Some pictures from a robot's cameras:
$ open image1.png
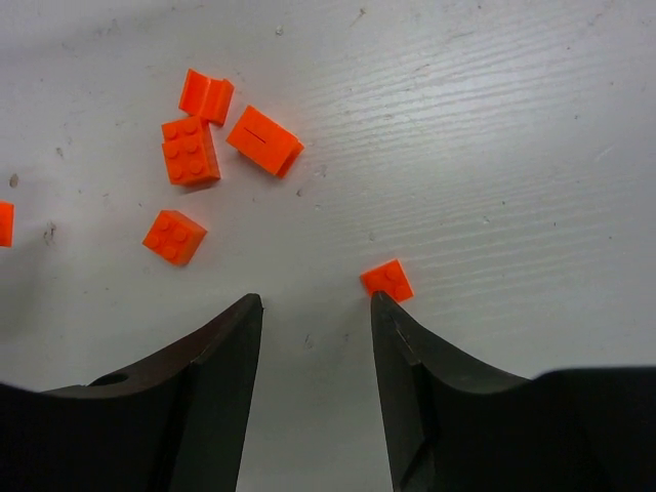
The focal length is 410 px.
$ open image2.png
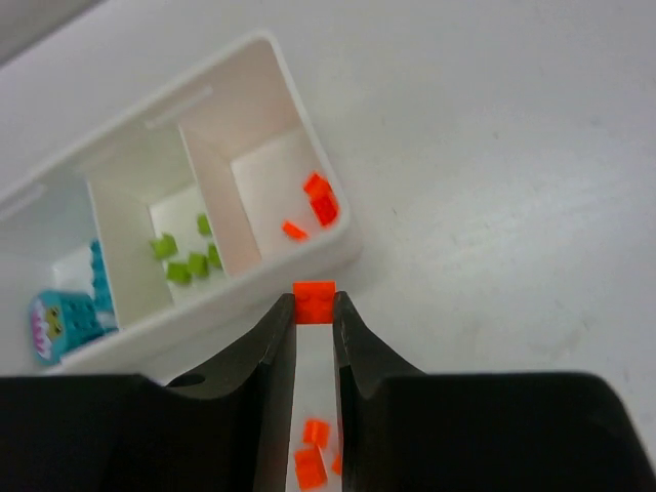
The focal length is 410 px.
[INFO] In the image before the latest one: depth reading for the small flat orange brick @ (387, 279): 16 centimetres
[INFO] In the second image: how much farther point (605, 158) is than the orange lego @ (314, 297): 11 centimetres
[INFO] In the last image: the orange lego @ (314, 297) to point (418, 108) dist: 21 centimetres
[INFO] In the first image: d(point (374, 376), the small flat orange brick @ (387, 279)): 4 centimetres
